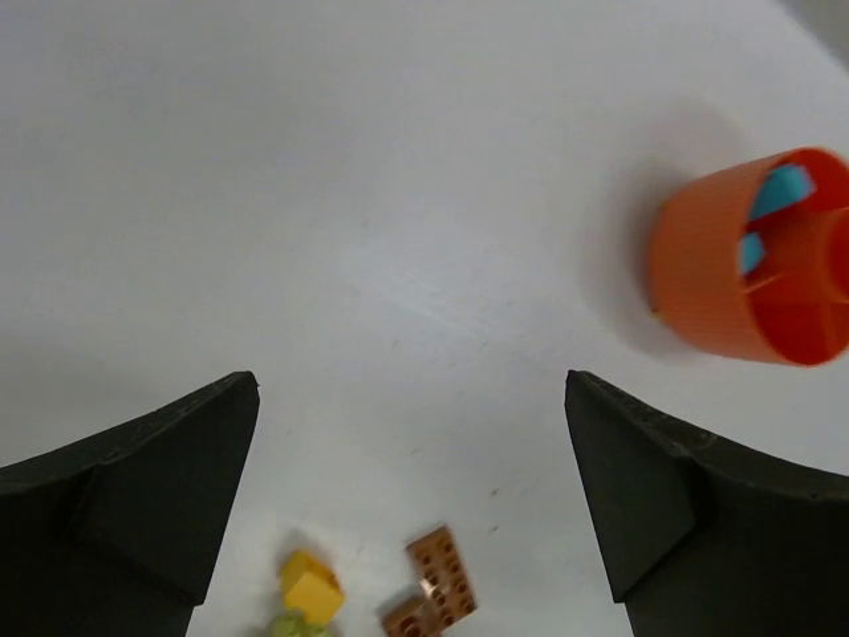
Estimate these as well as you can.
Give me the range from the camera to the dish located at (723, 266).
The depth is 33.2 cm.
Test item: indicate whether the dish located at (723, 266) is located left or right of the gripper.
Pretty sure it's right.
